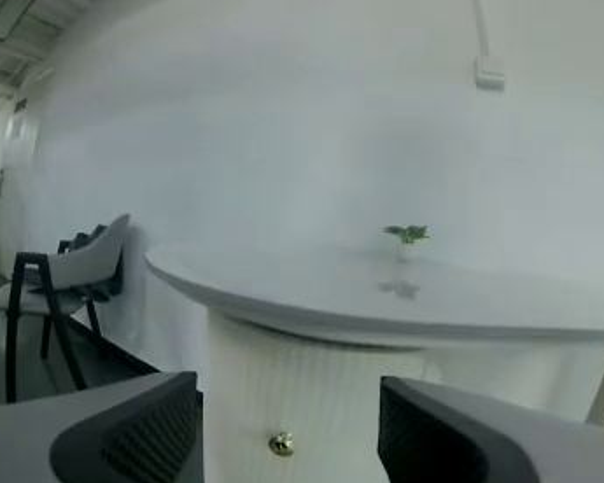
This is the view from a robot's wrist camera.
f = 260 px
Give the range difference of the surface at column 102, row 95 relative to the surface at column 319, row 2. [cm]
That's about 40.9 cm.
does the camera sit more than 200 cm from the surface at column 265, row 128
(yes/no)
no
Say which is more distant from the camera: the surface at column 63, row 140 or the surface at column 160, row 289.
I'd go with the surface at column 63, row 140.
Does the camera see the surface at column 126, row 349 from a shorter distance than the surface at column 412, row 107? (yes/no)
no
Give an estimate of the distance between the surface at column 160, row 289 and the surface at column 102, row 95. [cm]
approx 124.0 cm
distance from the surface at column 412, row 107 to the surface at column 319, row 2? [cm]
It comes to 56.6 cm.
